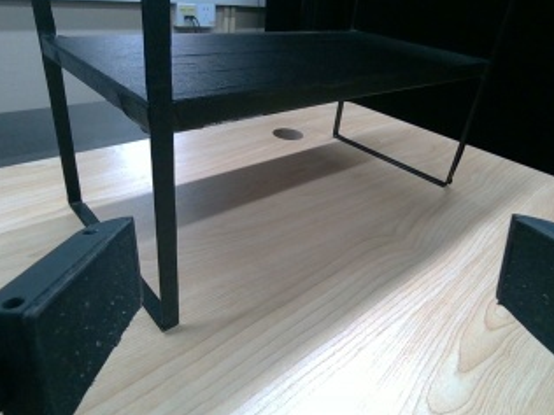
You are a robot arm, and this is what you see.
From where the picture was taken, the shelf leg seen at (162, 191) is about 9 inches away.
The vector from the shelf leg seen at (162, 191) to pixel (142, 151) has a length of 15 inches.
Ranking pixel (255, 394) and pixel (37, 228) by depth, the farther comes out as pixel (37, 228).
